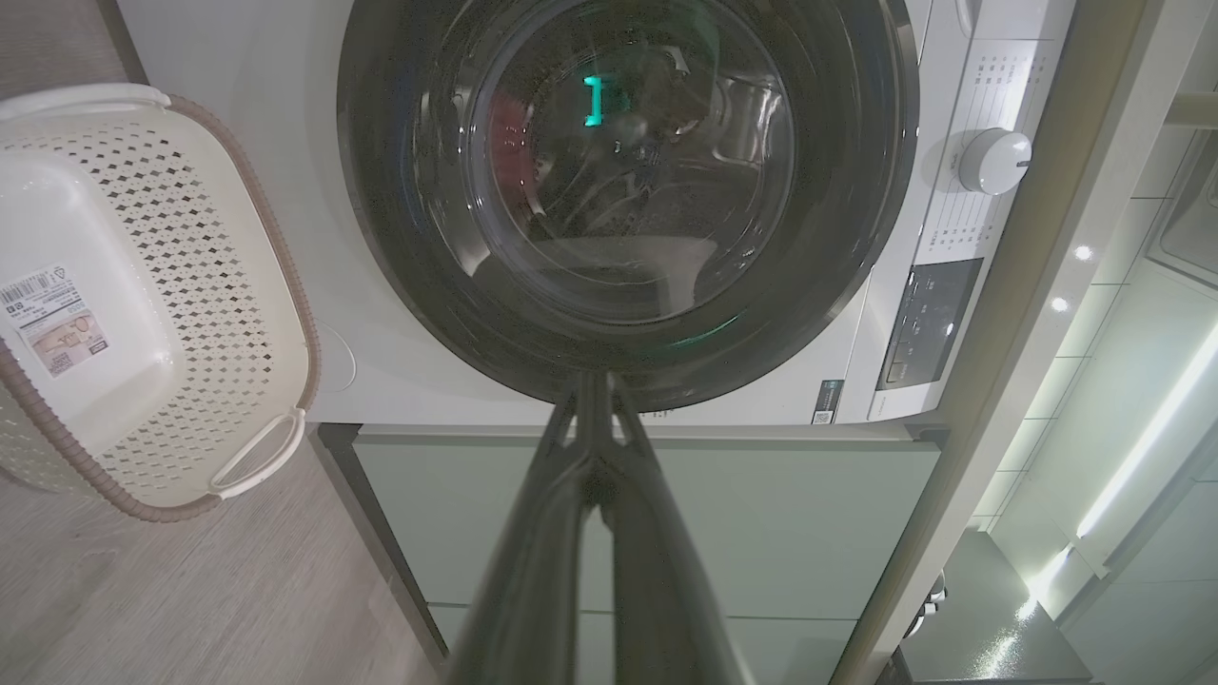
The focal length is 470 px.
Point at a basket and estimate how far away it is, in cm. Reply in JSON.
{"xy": [158, 339], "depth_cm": 45.2}
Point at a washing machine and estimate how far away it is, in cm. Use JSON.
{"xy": [670, 191], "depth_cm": 45.4}
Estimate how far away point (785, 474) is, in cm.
59.8
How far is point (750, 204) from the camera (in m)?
0.442
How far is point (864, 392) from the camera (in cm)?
54.0
